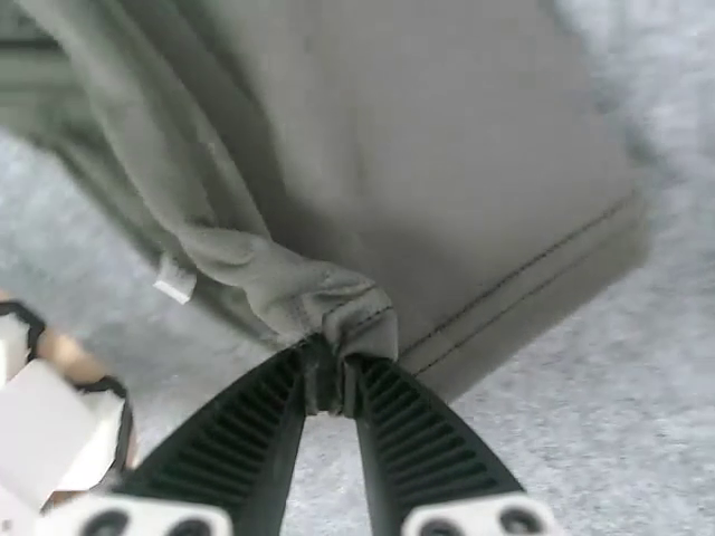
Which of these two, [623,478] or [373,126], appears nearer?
[373,126]

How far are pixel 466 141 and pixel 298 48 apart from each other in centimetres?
6.0

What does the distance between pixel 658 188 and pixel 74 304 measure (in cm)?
24.2

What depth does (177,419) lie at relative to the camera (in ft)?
0.827

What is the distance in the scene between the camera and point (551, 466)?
0.247m

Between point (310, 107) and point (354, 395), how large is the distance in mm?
92

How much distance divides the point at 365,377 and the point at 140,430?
0.622ft

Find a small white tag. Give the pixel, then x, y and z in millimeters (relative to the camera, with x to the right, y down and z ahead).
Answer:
(172,284), at (-82, 7, 211)

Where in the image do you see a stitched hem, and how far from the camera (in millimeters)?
[537,279], 181 millimeters

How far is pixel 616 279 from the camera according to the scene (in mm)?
186

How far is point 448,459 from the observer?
0.090 m

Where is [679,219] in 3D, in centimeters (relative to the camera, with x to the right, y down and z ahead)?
(11.3, -1.8, 18.4)

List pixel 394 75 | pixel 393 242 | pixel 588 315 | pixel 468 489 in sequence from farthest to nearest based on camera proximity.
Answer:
pixel 588 315 → pixel 393 242 → pixel 394 75 → pixel 468 489

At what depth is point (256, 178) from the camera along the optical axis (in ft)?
0.569

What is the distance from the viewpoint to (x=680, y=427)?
229 mm

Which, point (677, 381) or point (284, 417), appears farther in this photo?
point (677, 381)

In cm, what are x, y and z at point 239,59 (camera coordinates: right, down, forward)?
(-4.0, -6.5, 15.7)

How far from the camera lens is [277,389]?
0.362 ft

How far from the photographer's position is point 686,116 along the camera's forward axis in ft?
0.550
